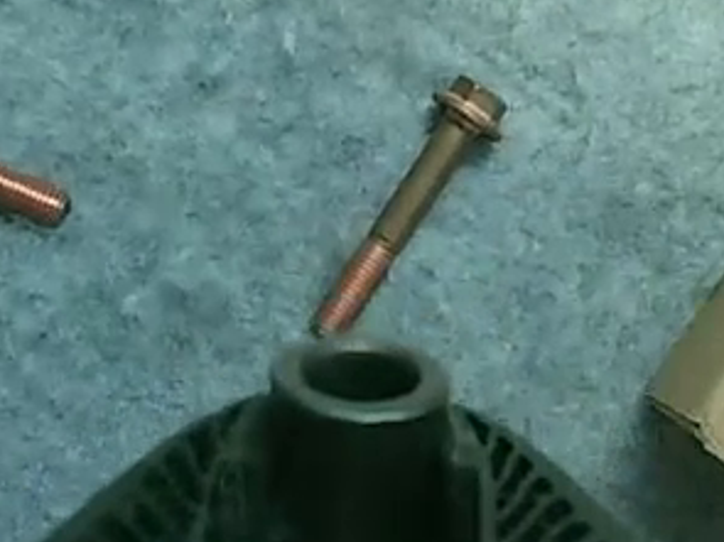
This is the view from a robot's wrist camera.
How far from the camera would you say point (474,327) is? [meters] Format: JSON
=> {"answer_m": 0.289}
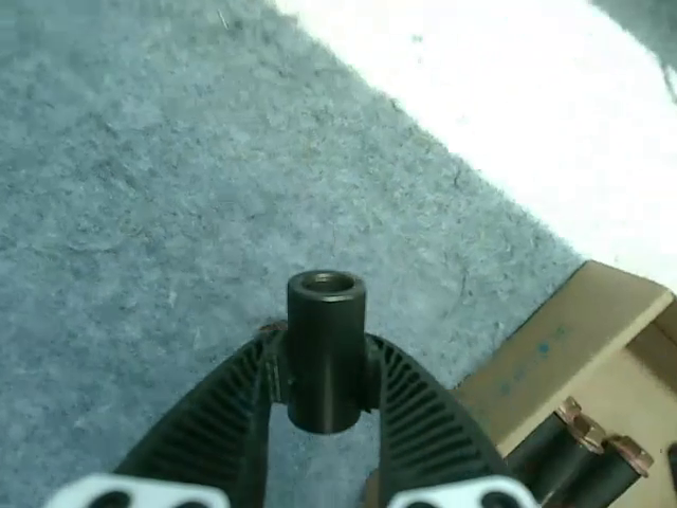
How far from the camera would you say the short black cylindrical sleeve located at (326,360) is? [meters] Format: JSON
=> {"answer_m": 0.105}
